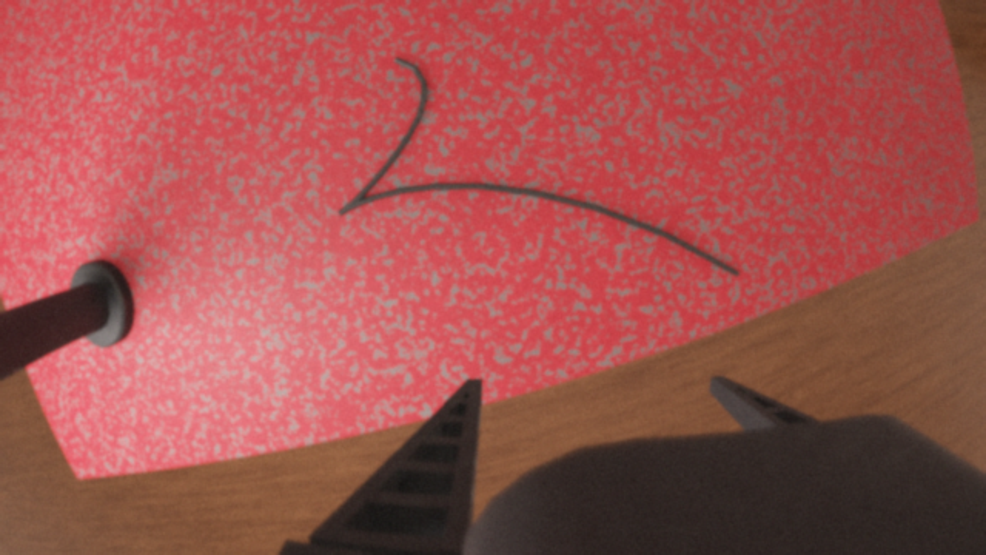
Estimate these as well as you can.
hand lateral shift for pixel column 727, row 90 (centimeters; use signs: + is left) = -17.3
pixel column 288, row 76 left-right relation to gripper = left
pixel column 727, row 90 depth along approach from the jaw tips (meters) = 0.264
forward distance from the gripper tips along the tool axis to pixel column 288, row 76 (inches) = 9.8
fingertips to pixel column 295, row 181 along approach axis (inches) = 9.9
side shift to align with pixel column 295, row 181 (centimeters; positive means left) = 19.6
